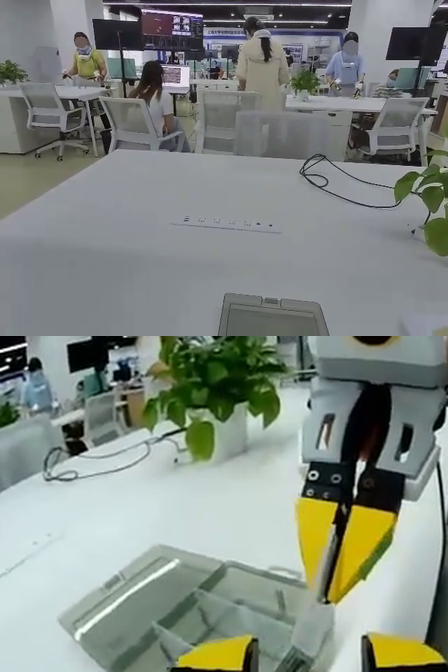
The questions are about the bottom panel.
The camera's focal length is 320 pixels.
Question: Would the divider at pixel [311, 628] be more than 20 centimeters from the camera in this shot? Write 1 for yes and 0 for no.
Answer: 0

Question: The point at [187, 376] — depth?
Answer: 68.8 centimeters

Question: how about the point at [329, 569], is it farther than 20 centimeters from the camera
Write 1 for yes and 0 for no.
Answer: 0

